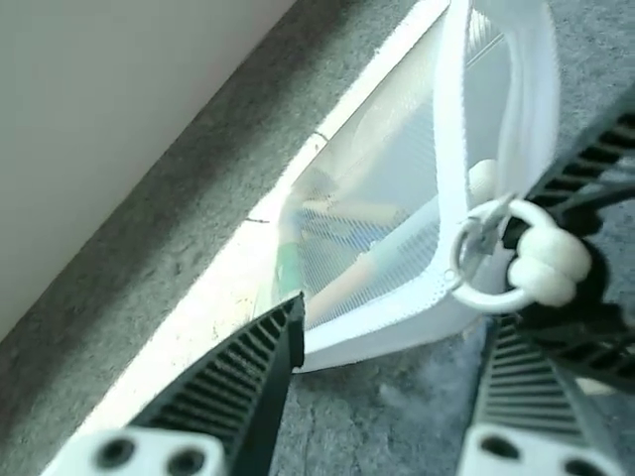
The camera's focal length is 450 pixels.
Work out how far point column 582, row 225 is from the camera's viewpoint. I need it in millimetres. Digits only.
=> 96
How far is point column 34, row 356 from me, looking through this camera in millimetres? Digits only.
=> 404
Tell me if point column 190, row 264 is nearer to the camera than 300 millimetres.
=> No
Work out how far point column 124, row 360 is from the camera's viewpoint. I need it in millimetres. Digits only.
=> 350
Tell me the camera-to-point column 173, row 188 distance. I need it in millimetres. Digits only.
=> 446
